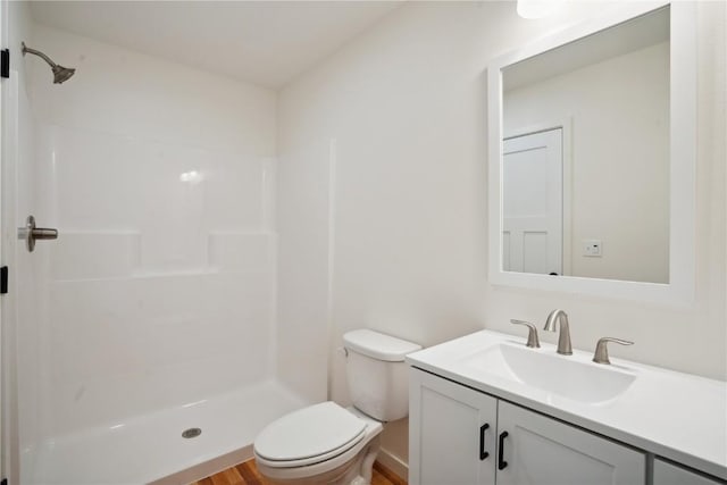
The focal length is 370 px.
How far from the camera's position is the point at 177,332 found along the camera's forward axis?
2471 mm

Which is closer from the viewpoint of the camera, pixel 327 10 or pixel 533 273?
pixel 533 273

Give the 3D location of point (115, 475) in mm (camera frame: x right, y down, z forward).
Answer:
(-1238, 1162, 1829)

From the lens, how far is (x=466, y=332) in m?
1.55

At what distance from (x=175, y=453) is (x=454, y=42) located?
2.50m

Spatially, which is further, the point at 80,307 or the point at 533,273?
the point at 80,307

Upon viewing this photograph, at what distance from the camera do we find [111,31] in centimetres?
208

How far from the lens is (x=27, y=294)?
1.68 m

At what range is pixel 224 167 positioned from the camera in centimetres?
267

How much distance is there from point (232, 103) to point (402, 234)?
5.75 ft

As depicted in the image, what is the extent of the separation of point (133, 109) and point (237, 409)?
208cm

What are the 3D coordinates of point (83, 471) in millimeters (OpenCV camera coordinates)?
(-1421, 1164, 1860)

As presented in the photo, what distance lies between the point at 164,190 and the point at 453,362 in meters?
2.17

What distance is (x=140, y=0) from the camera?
5.95 feet

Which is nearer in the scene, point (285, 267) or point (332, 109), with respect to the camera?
point (332, 109)

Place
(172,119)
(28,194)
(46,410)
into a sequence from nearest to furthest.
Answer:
(28,194), (46,410), (172,119)

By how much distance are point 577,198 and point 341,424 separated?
129 centimetres

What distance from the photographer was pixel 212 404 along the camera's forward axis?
2.54 meters

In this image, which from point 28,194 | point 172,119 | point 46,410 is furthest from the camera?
point 172,119

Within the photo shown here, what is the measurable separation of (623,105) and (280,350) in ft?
8.41

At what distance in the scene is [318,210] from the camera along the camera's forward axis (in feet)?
7.89

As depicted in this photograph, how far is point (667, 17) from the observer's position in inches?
41.1

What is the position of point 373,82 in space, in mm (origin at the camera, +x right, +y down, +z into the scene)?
(53, -878, 2010)
